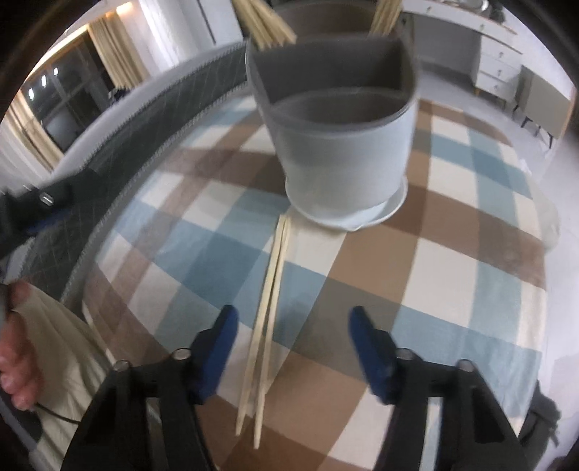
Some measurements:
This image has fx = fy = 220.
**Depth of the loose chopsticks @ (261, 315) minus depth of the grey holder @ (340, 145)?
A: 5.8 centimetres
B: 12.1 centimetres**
A

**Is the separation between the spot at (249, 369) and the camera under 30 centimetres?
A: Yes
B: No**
A

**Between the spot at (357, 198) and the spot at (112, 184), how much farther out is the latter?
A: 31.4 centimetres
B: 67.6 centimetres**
A

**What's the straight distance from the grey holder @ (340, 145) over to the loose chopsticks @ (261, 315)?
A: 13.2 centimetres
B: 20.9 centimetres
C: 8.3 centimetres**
A

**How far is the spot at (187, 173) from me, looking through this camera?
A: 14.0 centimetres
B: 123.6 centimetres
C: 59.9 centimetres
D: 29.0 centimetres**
D

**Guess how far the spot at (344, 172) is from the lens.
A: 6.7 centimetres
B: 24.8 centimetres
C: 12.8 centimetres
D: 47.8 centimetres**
C

